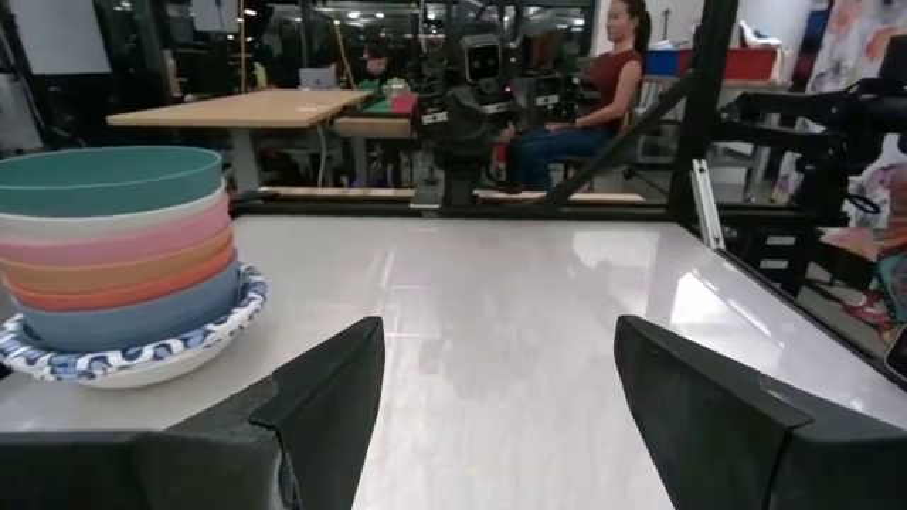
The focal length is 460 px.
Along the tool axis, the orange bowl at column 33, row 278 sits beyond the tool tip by 184mm.
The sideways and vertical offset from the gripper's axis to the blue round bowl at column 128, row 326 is 248mm to the left and 102mm down.
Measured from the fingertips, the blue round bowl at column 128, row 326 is 330mm away.
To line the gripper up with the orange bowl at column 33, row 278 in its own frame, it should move 296mm to the left and 61mm down.
